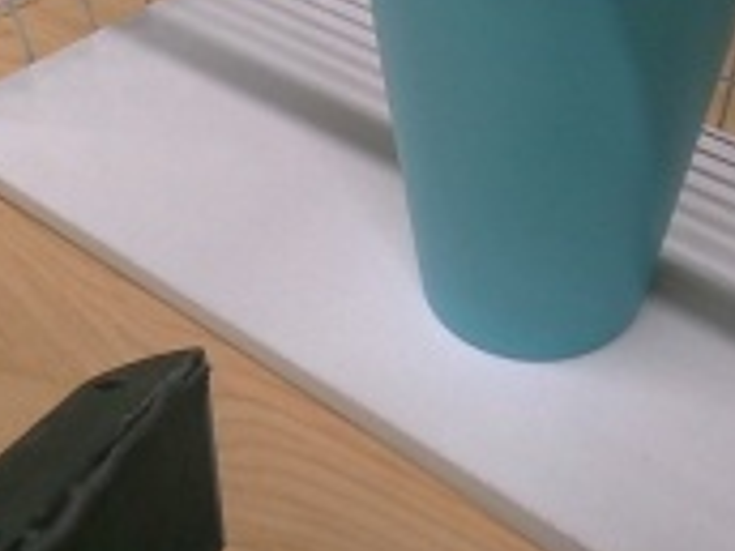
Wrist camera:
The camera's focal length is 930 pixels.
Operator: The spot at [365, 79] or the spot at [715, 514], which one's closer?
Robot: Of the spot at [715, 514] and the spot at [365, 79], the lower depth value goes to the spot at [715, 514].
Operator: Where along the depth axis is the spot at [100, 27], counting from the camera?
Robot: The range from the camera to the spot at [100, 27] is 39.3 cm.
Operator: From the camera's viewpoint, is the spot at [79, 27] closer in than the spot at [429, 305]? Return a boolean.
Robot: false
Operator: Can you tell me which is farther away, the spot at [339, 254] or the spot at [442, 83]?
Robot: For the spot at [339, 254] versus the spot at [442, 83], the deeper object is the spot at [339, 254].
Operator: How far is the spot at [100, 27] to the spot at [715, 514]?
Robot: Straight-line distance, the spot at [100, 27] to the spot at [715, 514]: 30.3 cm.
